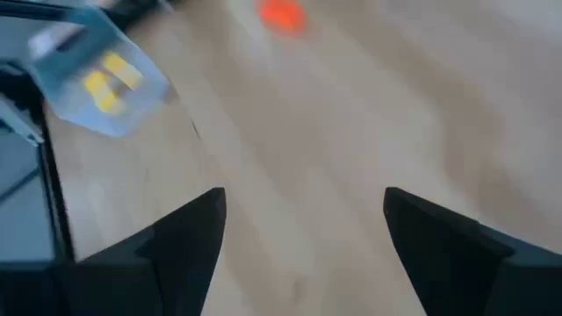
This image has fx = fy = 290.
The z-distance from the camera to the spot at pixel (397,183) is 0.29 m.
Measured from the camera, the spot at pixel (500,242) is 0.07 m away.
Measured in 3D, the distance from the spot at pixel (24,239) to the spot at pixel (206,68) is 0.38 m.
The estimated depth of the spot at pixel (500,104) from the camera is 0.29 m.
From the camera's viewpoint, the farther of the spot at pixel (206,68) and the spot at pixel (206,182) is the spot at pixel (206,68).
